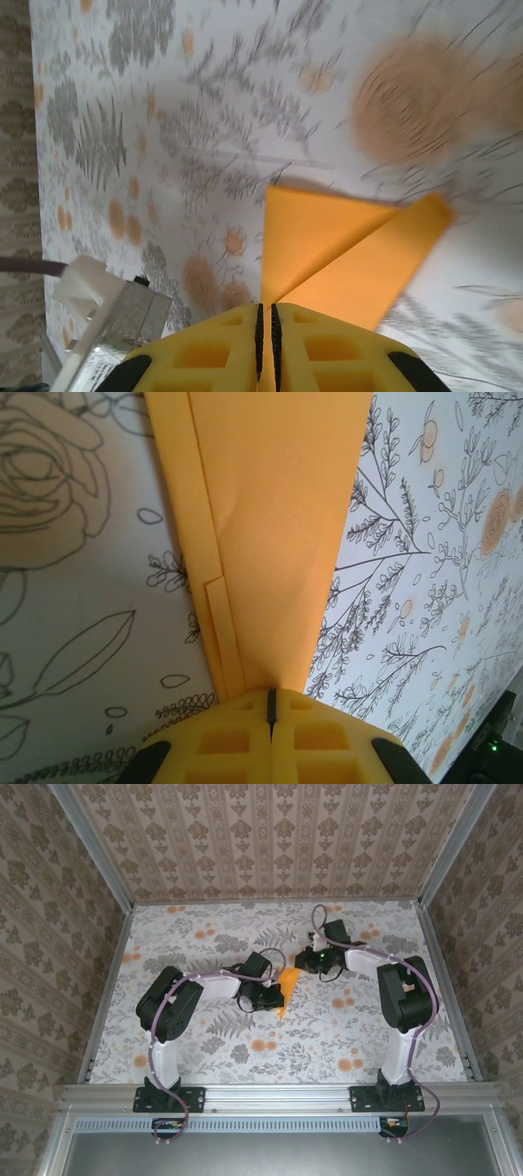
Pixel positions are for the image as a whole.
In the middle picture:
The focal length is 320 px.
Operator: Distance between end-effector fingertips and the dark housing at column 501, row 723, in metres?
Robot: Roughly 0.434 m.
